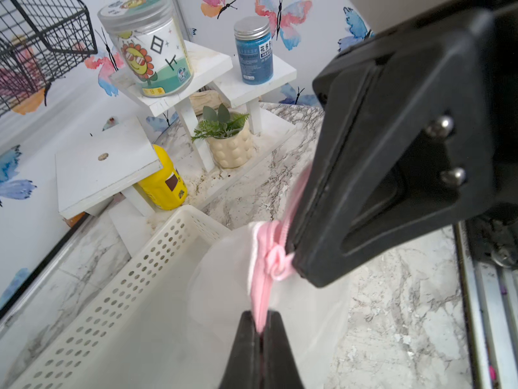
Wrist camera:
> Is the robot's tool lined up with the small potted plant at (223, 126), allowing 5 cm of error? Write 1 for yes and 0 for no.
0
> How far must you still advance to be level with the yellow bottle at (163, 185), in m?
0.313 m
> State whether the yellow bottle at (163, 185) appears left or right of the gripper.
Left
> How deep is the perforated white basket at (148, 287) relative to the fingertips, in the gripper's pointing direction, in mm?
208 mm
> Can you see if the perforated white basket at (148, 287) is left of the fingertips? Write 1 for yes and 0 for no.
1
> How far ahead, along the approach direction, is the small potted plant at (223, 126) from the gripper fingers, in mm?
386 mm
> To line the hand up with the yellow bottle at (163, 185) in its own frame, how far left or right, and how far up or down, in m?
Left 0.178 m; down 0.077 m
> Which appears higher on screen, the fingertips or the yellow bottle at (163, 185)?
The yellow bottle at (163, 185)
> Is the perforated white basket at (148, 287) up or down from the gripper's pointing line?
Down
